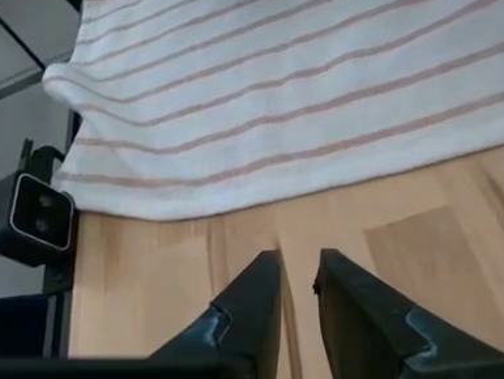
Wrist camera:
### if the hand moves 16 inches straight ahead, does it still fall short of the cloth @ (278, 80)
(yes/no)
no

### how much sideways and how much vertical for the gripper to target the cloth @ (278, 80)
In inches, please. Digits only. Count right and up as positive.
[-0.1, 1.1]

